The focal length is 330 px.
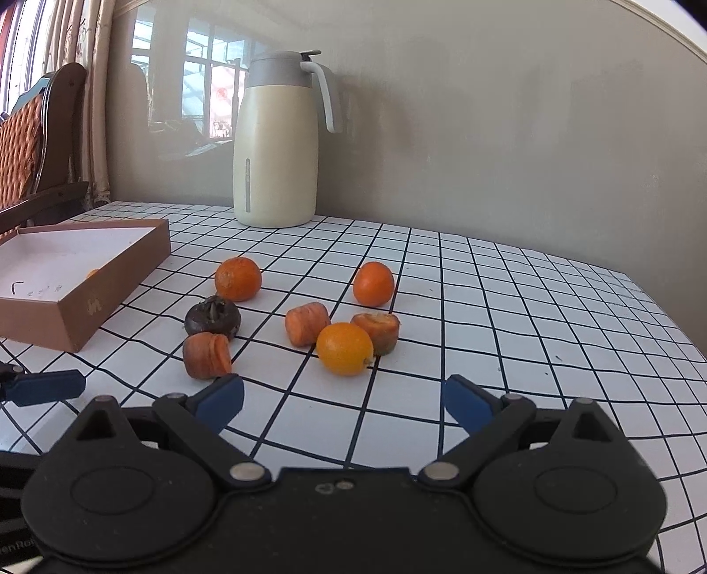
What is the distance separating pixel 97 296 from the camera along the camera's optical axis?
0.736ft

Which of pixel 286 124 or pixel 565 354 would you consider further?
pixel 286 124

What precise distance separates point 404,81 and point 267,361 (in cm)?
48.9

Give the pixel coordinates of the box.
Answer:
(80,274)

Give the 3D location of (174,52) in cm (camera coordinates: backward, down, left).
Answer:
(-49.9, -54.8, 37.6)

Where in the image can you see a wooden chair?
(31, 146)

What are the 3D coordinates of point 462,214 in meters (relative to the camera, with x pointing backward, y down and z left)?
(-0.527, -0.147, -0.201)

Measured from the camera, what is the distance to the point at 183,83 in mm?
532

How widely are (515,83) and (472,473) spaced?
0.581 meters

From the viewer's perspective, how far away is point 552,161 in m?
0.441

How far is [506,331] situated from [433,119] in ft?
1.248

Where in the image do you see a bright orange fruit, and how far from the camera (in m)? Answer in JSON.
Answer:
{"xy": [345, 349], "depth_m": 0.200}

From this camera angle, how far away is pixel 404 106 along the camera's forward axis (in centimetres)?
47.1

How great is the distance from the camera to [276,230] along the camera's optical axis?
47.5cm

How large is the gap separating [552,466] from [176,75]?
0.817 metres

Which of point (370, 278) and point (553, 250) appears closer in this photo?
point (370, 278)

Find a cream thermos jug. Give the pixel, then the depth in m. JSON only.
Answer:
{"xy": [279, 146], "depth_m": 0.423}

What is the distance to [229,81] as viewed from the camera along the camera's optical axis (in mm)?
514

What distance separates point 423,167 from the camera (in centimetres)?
51.0

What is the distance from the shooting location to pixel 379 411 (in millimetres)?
187

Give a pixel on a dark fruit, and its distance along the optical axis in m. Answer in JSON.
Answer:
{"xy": [213, 315], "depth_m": 0.221}

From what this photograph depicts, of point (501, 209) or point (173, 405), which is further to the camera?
point (501, 209)
